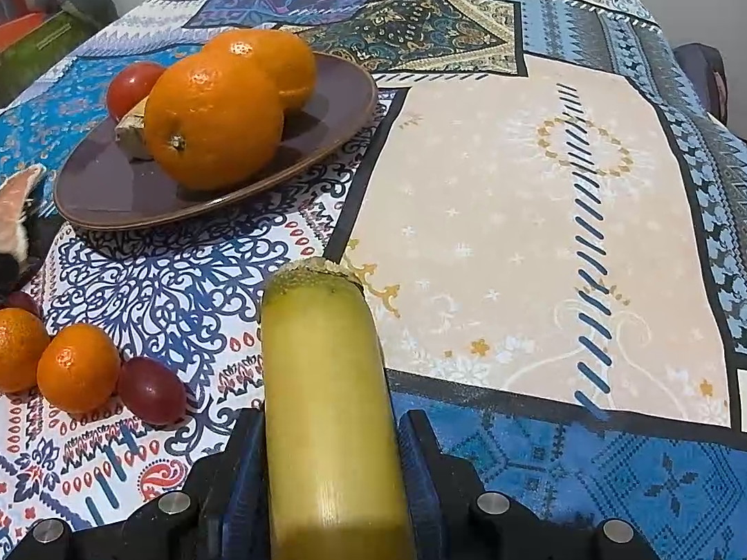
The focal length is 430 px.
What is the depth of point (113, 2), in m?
1.105
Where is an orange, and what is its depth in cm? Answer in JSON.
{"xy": [77, 372], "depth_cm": 12.8}
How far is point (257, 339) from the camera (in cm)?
14.8
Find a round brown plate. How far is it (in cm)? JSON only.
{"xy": [104, 187], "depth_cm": 21.4}
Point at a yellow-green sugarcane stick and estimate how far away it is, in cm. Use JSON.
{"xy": [342, 537], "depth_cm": 8.5}
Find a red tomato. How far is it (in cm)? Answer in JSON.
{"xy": [131, 84], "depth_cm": 22.2}
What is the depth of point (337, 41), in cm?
28.8
